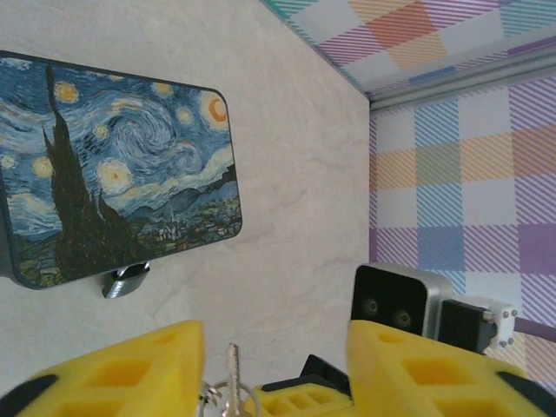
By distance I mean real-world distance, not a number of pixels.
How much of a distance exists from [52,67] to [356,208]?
55.8 cm

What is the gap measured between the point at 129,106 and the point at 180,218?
85 millimetres

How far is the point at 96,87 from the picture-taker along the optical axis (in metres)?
0.21

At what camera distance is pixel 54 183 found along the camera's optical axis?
191mm

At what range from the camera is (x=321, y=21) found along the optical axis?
54.6cm

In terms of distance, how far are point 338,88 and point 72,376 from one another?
2.124ft

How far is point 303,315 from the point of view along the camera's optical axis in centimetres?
50.6

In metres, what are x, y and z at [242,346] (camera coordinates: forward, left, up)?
(0.404, 0.036, -0.162)

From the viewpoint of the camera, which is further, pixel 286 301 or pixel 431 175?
pixel 431 175

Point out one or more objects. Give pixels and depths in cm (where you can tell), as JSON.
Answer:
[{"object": "tin", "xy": [112, 156], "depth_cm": 21.8}, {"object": "padlock", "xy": [126, 281], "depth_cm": 26.8}, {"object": "key", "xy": [233, 372]}, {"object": "plaid wall", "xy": [461, 174], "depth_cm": 68.0}]

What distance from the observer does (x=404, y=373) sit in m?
0.06

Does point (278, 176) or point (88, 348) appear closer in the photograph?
point (88, 348)

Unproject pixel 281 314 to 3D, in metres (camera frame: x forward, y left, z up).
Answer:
(0.464, -0.012, -0.143)

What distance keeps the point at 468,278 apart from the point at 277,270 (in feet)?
1.36

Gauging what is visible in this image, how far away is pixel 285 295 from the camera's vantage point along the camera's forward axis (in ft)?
1.55

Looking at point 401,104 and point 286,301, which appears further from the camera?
point 401,104

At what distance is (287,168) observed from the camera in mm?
494

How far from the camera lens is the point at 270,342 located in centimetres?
44.3
